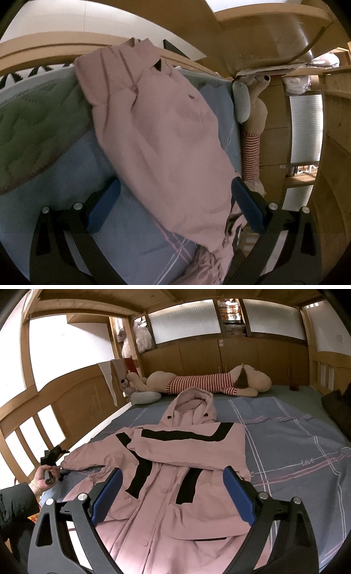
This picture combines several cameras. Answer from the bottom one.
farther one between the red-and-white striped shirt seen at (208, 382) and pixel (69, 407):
The red-and-white striped shirt seen at (208, 382)
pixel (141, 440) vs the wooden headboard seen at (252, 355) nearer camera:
Pixel (141, 440)
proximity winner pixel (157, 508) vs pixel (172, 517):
Pixel (172, 517)
